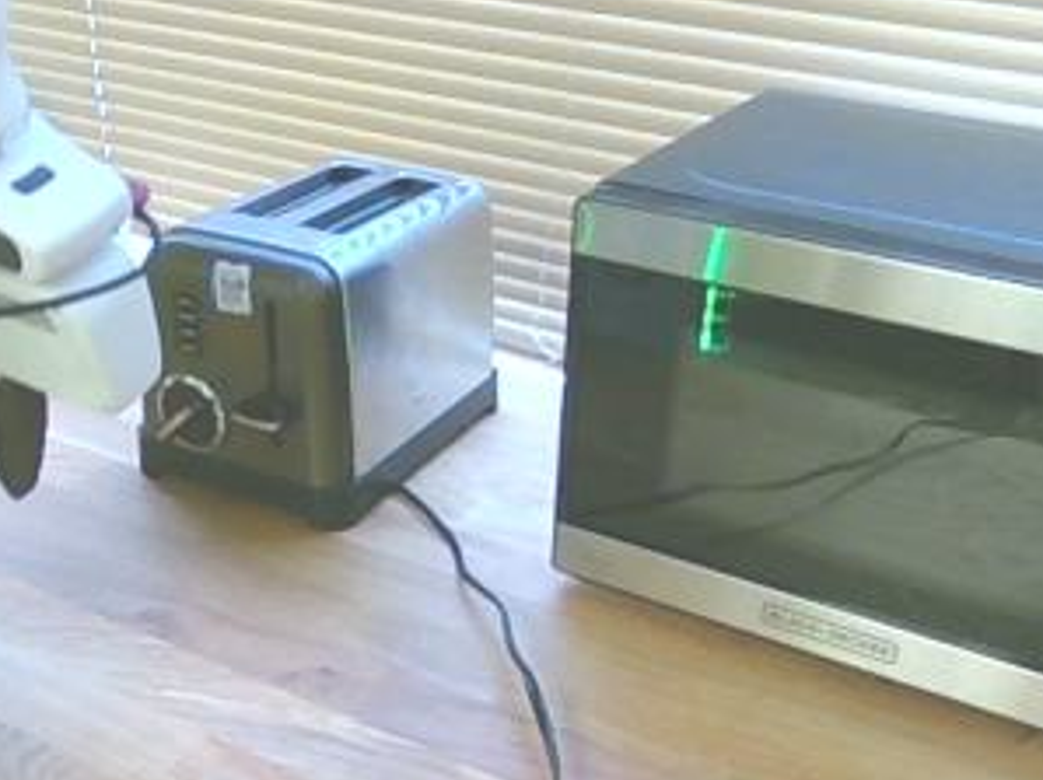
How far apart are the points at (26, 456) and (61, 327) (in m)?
0.13
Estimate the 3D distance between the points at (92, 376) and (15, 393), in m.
0.08
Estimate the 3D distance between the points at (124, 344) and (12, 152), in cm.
9.4
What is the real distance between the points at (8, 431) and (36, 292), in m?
0.13
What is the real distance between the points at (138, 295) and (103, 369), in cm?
3.7
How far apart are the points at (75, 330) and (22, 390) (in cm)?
10.1
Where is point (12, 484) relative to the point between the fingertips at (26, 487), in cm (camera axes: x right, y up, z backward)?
-0.3, 0.2, 1.7
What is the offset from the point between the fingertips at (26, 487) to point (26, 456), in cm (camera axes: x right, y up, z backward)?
0.8, 1.6, 2.8
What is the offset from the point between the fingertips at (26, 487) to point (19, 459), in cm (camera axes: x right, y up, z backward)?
0.6, 1.4, 3.2
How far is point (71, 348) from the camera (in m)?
0.62
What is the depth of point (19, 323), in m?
0.63
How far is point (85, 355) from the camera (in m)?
0.61
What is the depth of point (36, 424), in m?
0.72
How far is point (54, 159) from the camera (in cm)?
60.8
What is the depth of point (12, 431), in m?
0.70
